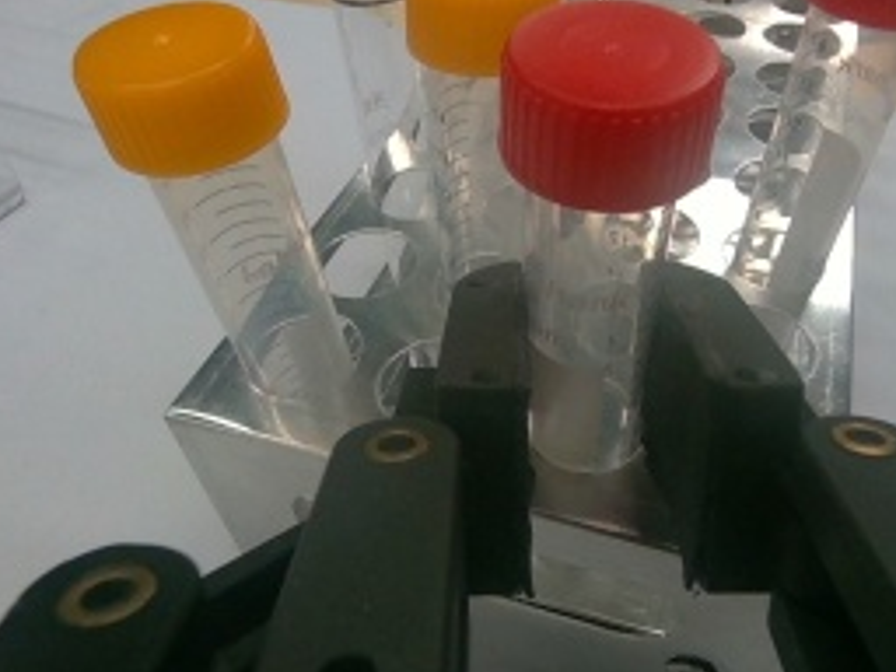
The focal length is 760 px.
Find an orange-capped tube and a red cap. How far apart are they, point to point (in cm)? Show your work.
Orange-capped tube: at (180, 82), depth ≈ 7.9 cm
Red cap: at (610, 64), depth ≈ 6.0 cm
Offset in the image plane ≈ 4.3 cm
Depth offset = 7.9 − 6.0 = 1.9 cm
Distance = √(offset in the image plane² + depth offset²) = √(4.3² + 1.9²) = 4.7 cm
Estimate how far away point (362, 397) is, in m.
0.10
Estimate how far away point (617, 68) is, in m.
0.06
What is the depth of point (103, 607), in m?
0.06
